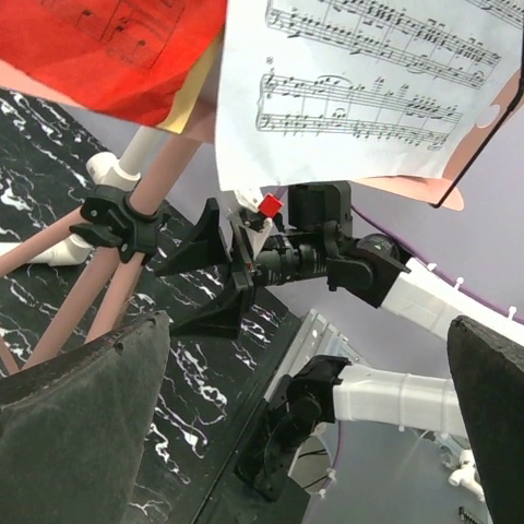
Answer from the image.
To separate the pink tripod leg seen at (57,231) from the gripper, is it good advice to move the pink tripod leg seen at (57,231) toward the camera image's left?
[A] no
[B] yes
B
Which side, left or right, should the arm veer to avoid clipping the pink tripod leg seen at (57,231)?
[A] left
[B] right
B
